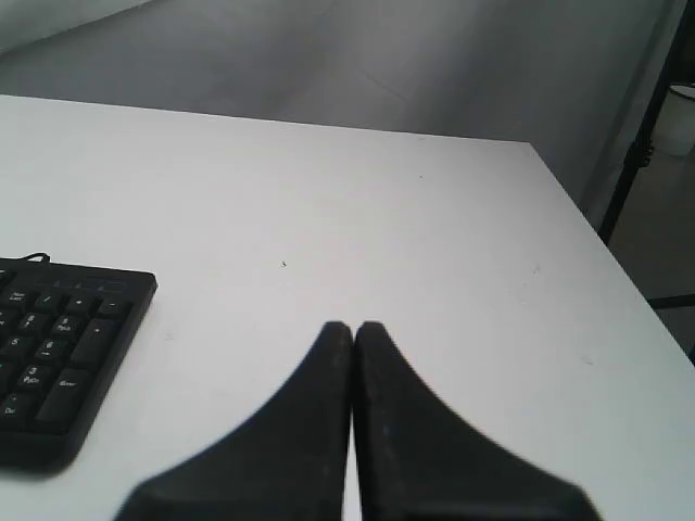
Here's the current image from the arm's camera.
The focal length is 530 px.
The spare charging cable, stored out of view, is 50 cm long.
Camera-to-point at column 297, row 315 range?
About 37.9 cm
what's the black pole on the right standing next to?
the right side of the table
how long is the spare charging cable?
50 cm
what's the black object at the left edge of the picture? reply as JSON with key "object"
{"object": "keyboard"}
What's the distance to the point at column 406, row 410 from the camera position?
About 7.8 cm
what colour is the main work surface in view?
The work surface is white.
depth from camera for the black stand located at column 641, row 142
About 87.3 cm
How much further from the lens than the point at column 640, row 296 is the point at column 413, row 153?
About 18.6 cm
